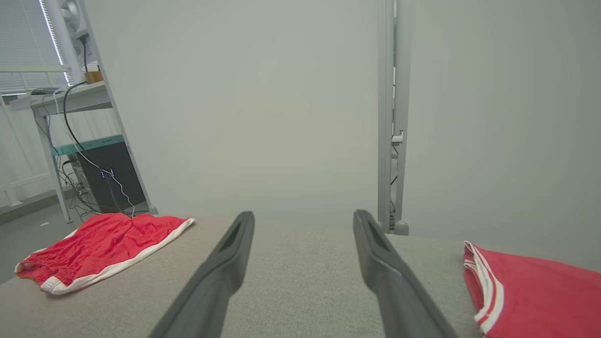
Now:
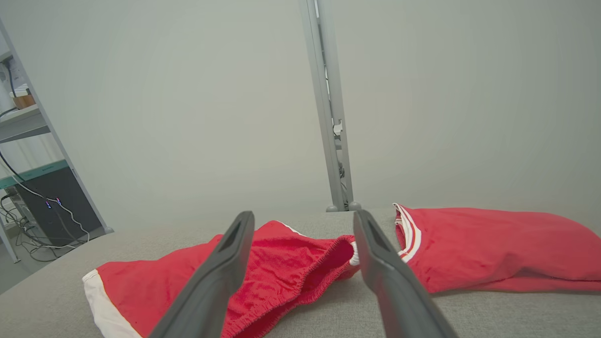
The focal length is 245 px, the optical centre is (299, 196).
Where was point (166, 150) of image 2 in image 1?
[215, 140]
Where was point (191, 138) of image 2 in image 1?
[241, 131]
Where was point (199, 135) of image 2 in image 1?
[250, 129]
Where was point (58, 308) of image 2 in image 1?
[94, 289]
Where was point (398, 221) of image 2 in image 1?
[469, 263]
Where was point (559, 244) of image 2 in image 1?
out of view
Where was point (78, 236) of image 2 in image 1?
[124, 208]
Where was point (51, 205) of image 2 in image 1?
[104, 176]
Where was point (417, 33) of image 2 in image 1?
[509, 42]
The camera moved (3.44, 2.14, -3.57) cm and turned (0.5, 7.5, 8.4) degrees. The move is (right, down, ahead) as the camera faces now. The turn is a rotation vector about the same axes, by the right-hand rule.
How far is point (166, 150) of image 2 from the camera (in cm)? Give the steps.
Same point in image 1: (215, 140)
Lens distortion: small
With the camera's turn undone = (215, 140) rotated by (-0.5, -7.5, -8.4) degrees = (170, 155)
Parallax in y = 155 - 150 = 5 px, too small to triangulate
Depth by eye ≈ 80.7 cm
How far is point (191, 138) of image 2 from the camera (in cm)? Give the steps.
Same point in image 1: (241, 131)
Lens distortion: small
With the camera's turn undone = (241, 131) rotated by (-0.5, -7.5, -8.4) degrees = (197, 142)
Parallax in x = 197 - 191 = 6 px, too small to triangulate
Depth by eye ≈ 77.4 cm
